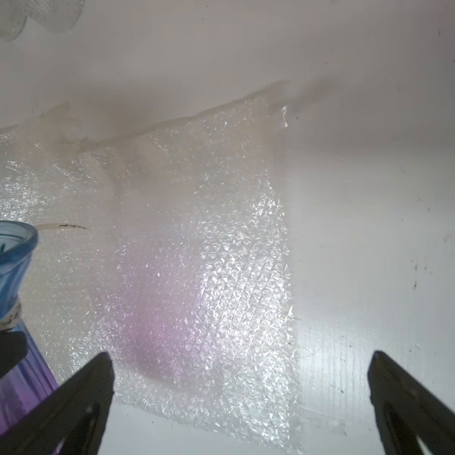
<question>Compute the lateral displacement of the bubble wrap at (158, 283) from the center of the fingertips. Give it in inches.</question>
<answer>It's 3.3 in left.</answer>
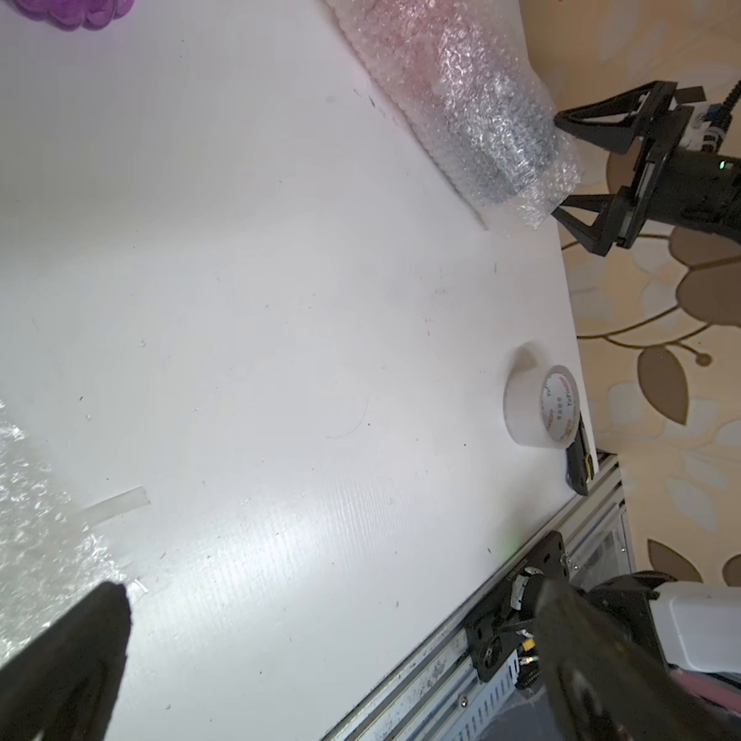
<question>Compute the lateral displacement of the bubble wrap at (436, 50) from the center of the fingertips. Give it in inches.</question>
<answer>It's 3.7 in right.</answer>
